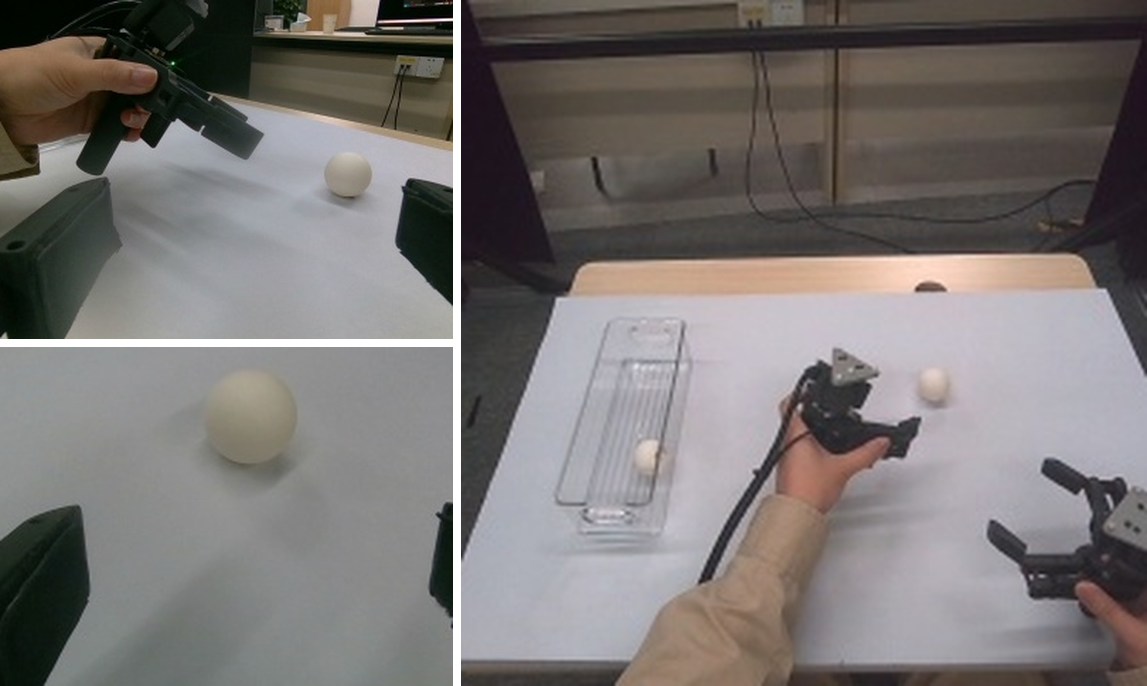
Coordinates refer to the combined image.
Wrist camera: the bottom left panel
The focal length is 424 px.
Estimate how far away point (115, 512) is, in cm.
16.6
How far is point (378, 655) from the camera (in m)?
0.145
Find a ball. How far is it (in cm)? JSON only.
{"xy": [251, 415], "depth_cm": 16.5}
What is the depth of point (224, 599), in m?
0.150
